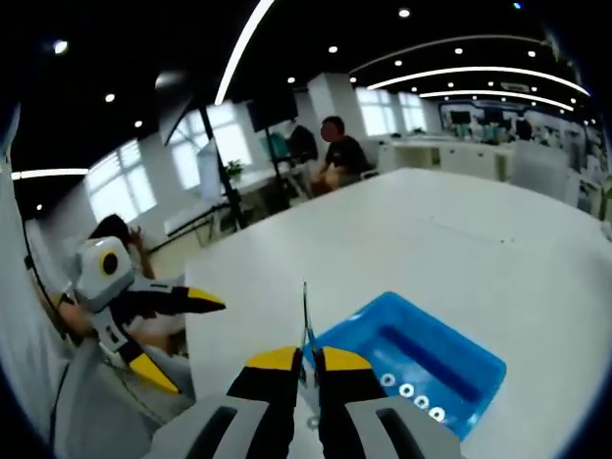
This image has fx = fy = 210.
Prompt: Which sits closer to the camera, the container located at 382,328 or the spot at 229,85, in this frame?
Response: Looks like the container located at 382,328.

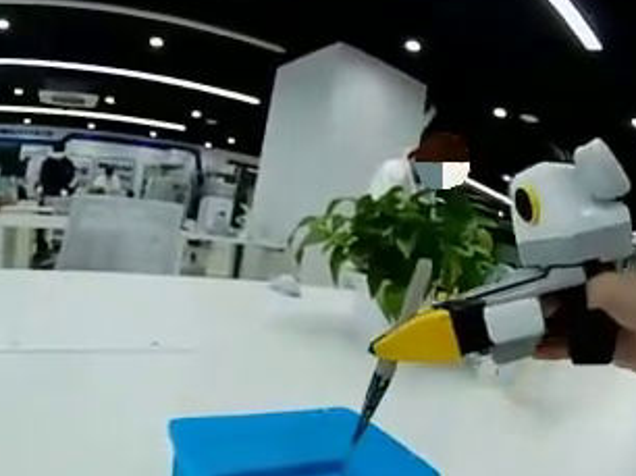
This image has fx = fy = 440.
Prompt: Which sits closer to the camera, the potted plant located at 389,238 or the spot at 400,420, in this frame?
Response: Looks like the spot at 400,420.

